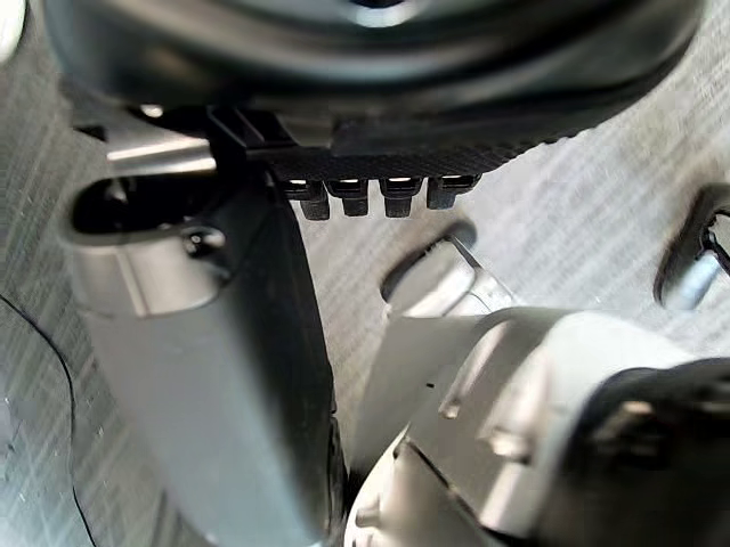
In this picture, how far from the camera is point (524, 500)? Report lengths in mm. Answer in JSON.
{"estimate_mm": 70}

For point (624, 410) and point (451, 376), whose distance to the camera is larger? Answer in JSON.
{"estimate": "point (451, 376)"}

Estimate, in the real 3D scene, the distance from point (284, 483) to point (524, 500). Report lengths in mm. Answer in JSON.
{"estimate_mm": 48}

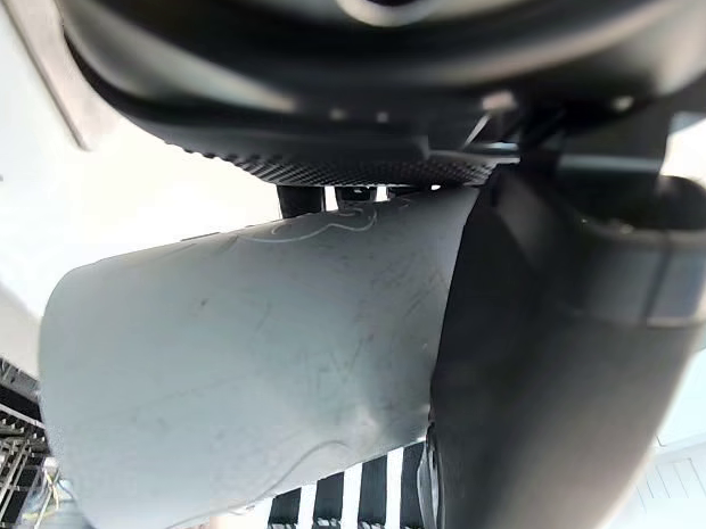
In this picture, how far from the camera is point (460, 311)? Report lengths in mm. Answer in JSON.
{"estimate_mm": 63}

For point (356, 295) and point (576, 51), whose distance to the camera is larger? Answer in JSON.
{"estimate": "point (356, 295)"}

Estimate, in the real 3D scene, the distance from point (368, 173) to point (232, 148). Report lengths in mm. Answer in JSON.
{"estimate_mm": 28}

